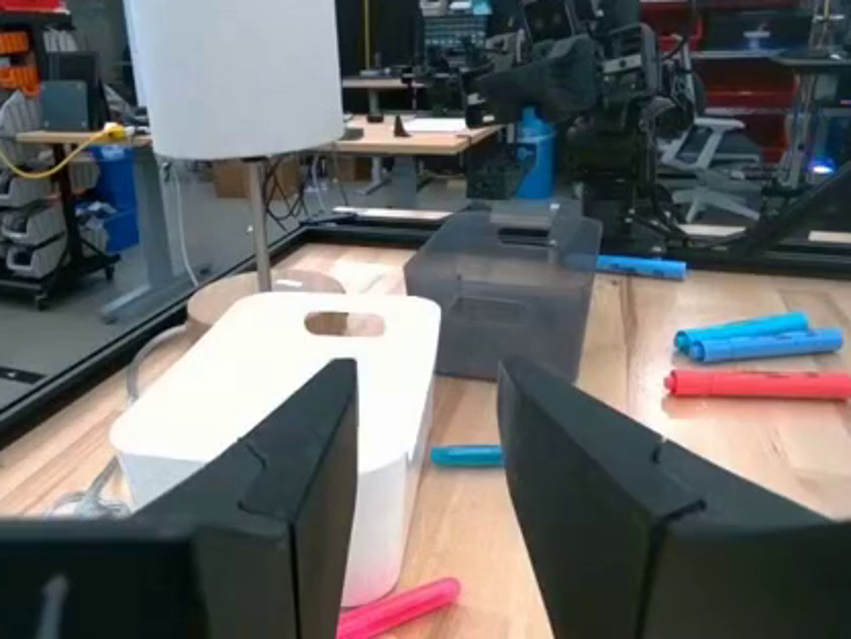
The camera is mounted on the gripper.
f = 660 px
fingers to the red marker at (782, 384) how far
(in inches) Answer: ~17.4 inches
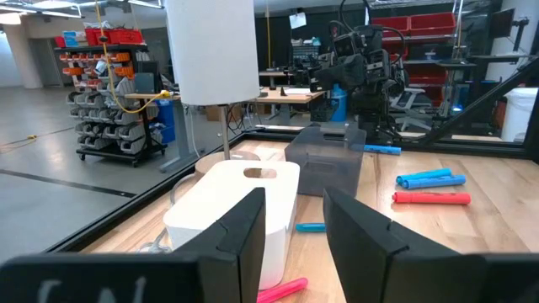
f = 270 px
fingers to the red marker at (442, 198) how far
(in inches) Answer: ~17.4 inches
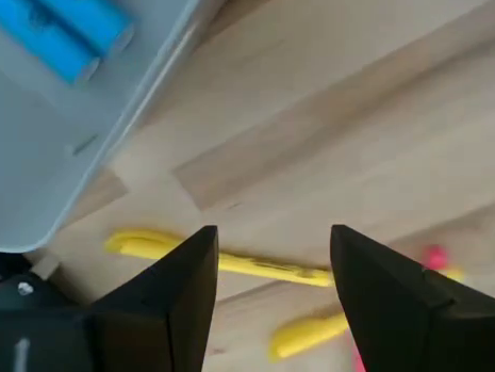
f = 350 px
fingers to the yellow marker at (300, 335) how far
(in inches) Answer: ~5.5 inches
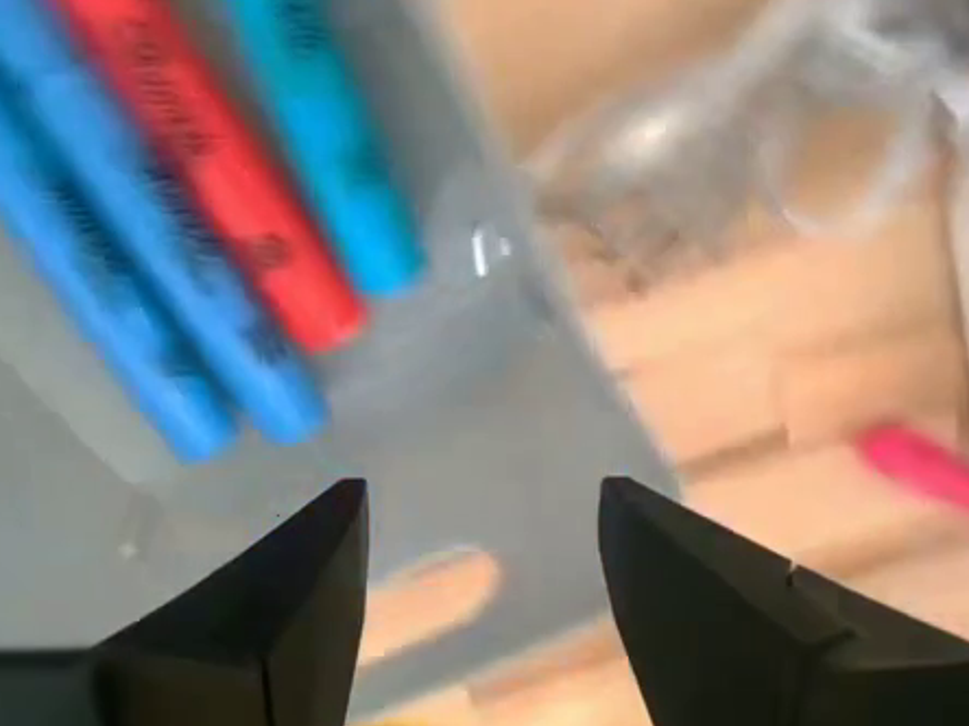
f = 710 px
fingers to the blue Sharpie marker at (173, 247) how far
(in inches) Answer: ~3.6 inches
